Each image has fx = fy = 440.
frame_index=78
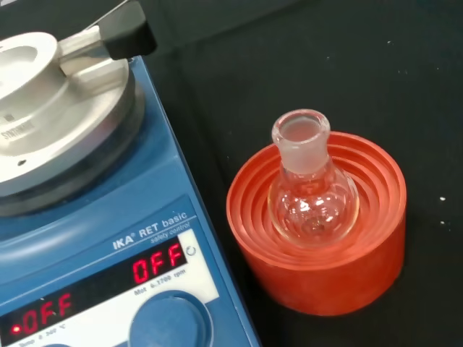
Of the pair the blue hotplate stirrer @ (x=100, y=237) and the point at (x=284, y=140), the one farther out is the blue hotplate stirrer @ (x=100, y=237).
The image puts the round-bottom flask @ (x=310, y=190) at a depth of 0.222 m.
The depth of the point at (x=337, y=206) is 0.229 m.
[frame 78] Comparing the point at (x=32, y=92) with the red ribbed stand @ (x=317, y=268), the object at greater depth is the point at (x=32, y=92).
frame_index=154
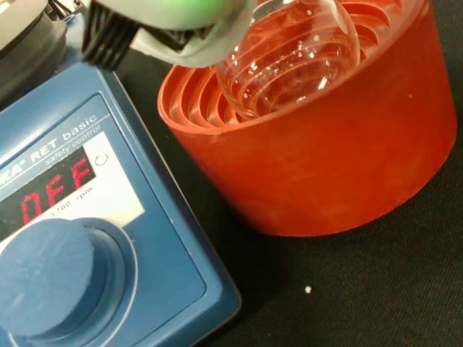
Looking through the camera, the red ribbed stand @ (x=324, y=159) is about 0.122 m away.
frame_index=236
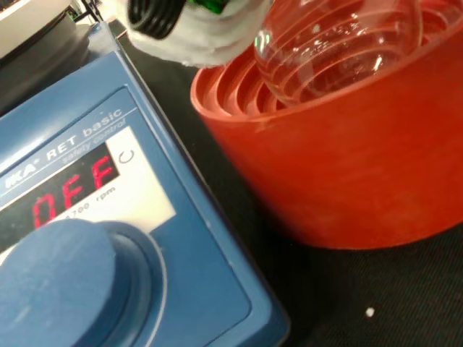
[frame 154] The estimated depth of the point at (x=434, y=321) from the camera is 0.108 m.
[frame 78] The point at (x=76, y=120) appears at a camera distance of 0.260 m.
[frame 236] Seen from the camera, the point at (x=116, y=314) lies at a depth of 0.090 m.
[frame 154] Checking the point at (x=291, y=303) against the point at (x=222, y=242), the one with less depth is the point at (x=291, y=303).
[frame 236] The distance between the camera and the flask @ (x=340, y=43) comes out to 0.128 m.
